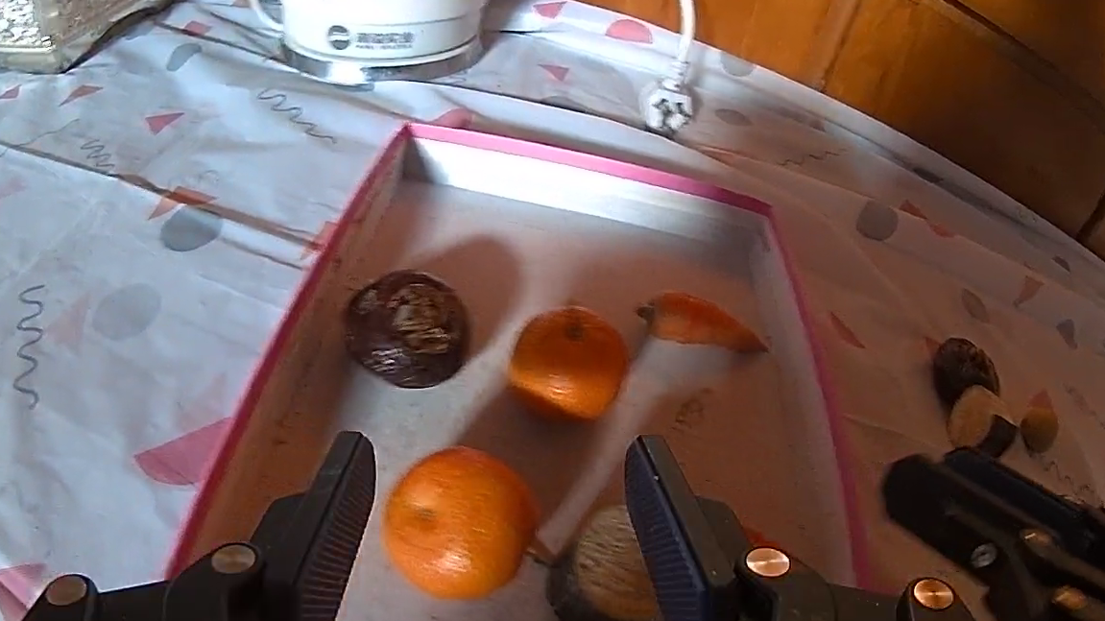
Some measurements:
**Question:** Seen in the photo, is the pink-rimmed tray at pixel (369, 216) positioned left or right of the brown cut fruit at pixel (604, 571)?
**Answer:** left

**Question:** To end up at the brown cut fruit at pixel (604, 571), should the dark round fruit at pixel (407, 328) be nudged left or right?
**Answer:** right

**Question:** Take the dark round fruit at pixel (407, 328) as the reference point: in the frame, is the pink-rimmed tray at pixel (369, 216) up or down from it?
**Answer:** up

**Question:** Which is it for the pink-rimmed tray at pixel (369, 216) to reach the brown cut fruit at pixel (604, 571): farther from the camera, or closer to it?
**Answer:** closer

